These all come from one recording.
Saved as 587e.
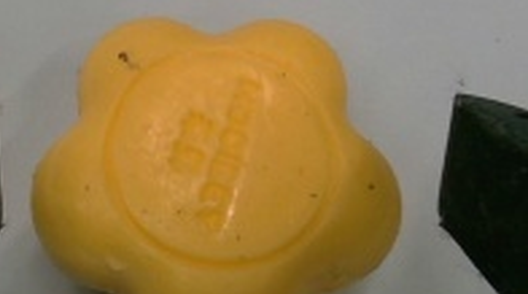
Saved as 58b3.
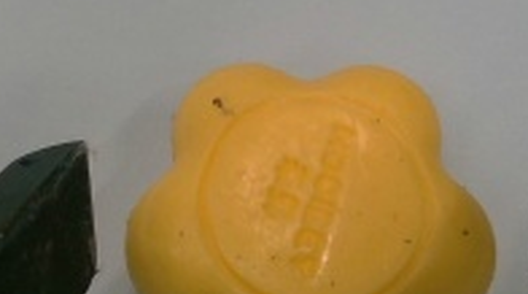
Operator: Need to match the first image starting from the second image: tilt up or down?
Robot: down
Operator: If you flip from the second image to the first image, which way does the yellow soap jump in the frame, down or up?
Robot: up
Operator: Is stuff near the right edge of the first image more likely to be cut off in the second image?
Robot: yes
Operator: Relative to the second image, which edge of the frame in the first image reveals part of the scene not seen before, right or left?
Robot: right
